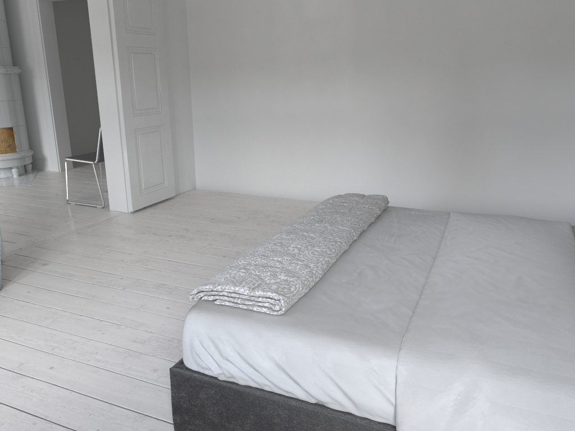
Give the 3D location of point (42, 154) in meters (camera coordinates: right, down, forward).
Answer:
(-3.27, -0.79, 6.66)

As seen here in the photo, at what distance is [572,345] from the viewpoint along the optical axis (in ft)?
4.38

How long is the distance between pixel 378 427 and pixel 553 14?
3.75 meters

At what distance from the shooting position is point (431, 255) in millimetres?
2050

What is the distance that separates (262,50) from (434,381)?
4.21 meters

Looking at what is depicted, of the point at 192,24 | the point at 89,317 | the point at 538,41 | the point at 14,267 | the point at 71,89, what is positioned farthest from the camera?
the point at 71,89

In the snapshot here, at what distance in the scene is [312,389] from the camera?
4.77 feet

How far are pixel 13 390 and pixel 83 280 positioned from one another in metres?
1.15

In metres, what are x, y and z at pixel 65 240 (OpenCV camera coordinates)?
(-1.75, 0.21, 3.93)

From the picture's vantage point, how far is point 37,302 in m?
2.88

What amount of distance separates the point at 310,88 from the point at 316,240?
10.1 feet

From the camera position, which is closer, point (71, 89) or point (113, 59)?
point (113, 59)

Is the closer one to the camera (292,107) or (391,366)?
(391,366)

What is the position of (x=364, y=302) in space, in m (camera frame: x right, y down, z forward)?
(0.25, 0.29, 1.63)

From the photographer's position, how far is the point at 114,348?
238 cm

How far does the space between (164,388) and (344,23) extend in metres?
3.63

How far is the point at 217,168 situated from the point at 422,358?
439 centimetres

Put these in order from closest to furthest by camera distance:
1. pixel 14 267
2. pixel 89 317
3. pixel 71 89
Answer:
pixel 89 317
pixel 14 267
pixel 71 89

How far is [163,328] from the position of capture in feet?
8.46

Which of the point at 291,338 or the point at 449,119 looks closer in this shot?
the point at 291,338

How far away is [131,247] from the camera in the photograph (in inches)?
148

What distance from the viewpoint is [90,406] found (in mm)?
1977

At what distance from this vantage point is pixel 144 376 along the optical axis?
7.11 feet
